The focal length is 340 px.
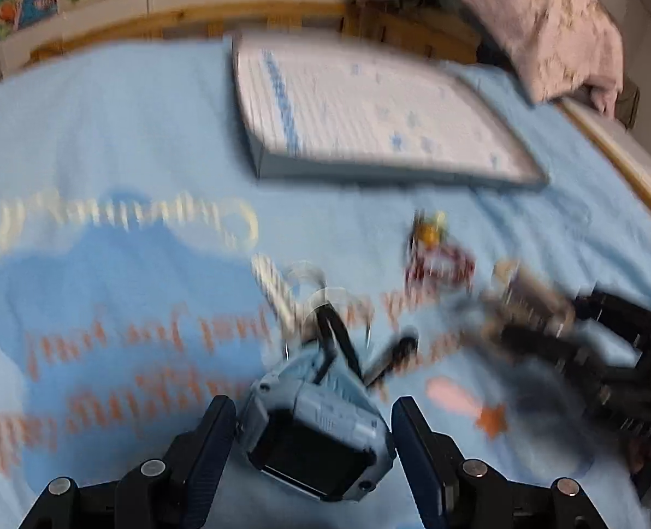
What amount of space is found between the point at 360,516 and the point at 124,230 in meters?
0.209

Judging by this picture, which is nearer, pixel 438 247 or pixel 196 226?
pixel 196 226

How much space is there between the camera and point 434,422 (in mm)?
163

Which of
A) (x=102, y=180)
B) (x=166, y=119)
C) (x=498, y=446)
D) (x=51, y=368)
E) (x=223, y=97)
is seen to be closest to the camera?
(x=51, y=368)

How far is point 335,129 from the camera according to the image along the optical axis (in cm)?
30.3

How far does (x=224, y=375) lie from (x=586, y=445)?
0.240m

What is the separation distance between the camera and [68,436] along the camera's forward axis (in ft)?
0.326

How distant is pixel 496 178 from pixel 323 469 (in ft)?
1.038

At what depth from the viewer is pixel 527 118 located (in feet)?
1.455

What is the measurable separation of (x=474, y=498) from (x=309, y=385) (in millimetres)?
64

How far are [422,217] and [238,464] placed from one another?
227 millimetres

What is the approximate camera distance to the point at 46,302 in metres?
0.132

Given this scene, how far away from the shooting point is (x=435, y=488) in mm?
63

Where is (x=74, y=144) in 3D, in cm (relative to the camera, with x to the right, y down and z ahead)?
(-18.2, -9.9, 18.7)

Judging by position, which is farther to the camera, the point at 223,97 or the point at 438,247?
the point at 223,97

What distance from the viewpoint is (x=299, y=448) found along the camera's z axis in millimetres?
100

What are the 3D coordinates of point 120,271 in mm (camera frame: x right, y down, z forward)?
(-116, 0, 167)

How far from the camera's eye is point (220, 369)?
0.152m

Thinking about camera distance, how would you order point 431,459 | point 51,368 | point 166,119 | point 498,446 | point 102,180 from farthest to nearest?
point 166,119 → point 102,180 → point 498,446 → point 51,368 → point 431,459

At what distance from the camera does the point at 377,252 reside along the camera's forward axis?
247 millimetres

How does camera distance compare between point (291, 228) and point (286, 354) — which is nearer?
point (286, 354)

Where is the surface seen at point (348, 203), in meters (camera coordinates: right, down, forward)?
(0.018, -0.050, 0.271)

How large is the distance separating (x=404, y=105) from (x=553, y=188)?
213mm
